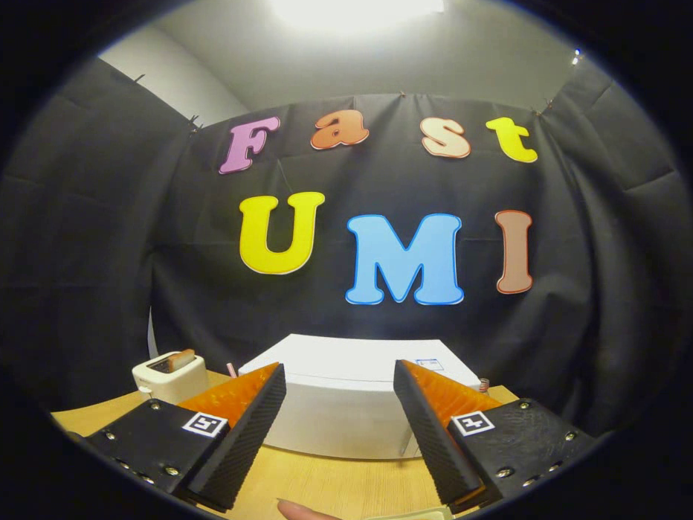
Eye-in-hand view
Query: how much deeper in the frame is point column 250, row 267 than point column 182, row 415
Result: 0.68 m.
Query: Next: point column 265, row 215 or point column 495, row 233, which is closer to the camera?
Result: Point column 495, row 233.
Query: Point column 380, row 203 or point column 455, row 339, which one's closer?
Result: Point column 455, row 339.
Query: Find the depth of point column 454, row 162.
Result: 0.72 m.
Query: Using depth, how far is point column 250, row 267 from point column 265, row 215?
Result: 0.20 m.
